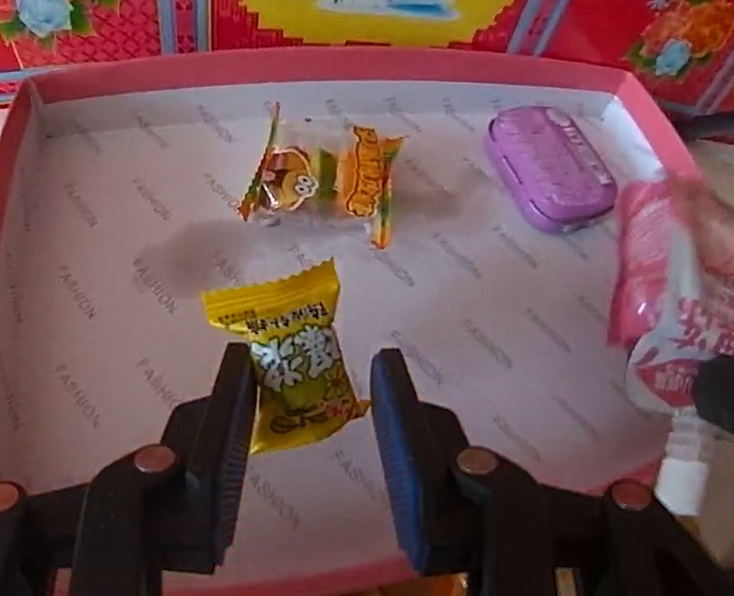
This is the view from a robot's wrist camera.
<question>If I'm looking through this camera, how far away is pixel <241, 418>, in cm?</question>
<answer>9.7 cm from the camera.</answer>
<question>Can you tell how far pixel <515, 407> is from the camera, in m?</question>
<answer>Its depth is about 0.165 m.</answer>
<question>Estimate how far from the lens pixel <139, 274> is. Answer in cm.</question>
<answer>I'd say 15.5 cm.</answer>
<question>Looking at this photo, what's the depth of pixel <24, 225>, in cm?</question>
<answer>The camera is 14.6 cm from pixel <24, 225>.</answer>
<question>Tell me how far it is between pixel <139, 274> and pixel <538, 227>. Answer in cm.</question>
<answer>approx 14.9 cm</answer>
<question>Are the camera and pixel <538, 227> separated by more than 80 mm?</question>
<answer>Yes</answer>
